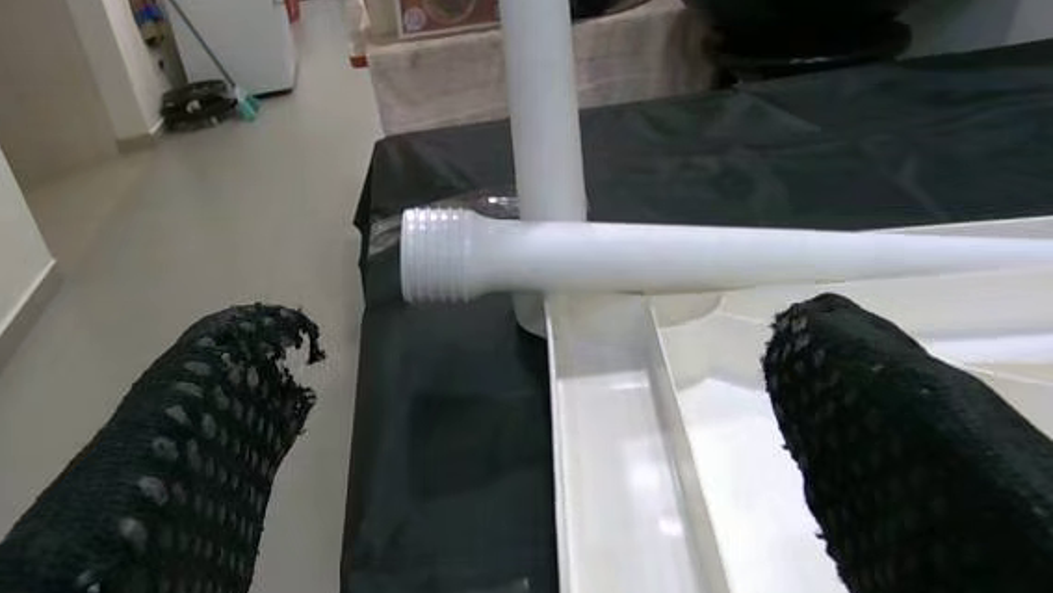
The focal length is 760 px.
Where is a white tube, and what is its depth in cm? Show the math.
Pixel: (461, 255)
Edge pixels: (402, 256), (961, 236)
Span in pixels = sqrt((961 - 402)**2 + (256 - 236)**2) = 559 px
Physical span ~ 28.0 cm
Depth = focal length * physical span / span in pixels = 760 * 28.0 / 559 = 38.1 cm
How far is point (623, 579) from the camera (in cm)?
26.0
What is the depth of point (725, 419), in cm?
31.0
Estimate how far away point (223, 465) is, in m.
0.077
